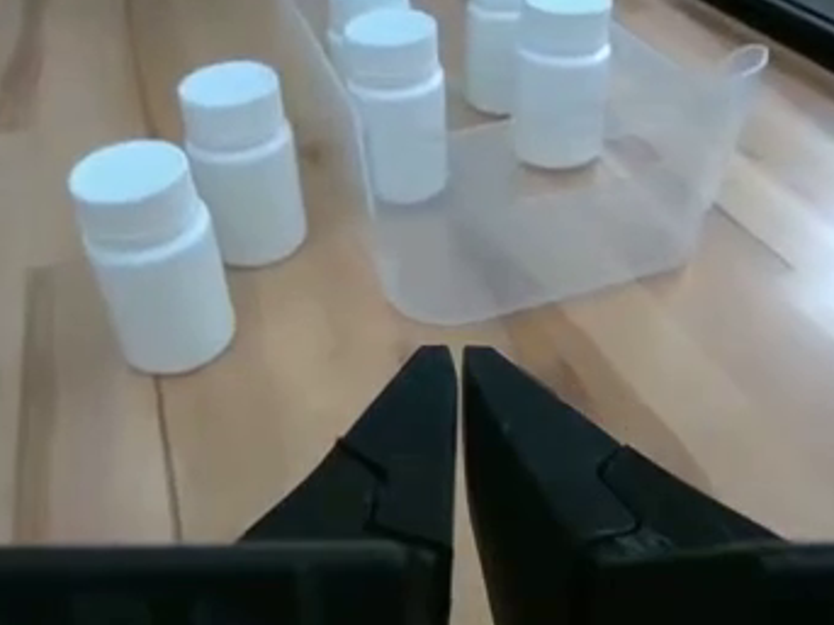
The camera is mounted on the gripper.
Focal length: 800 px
Q1. Is the round cap at (232, 91) closer to the image's right edge than to its left edge?
A1. No

Q2. In which direction, right or left, would the round cap at (232, 91) travel across the frame if it were brought toward the middle?
A2. Right

Q3. Answer false or true: in the wrist camera view, the gripper is to the left of the outer bottle at (144, 220).
A3. False

Q4. If only the left half of the picture were blacked out, would the outer bottle at (144, 220) be mostly blacked out too?
A4. Yes

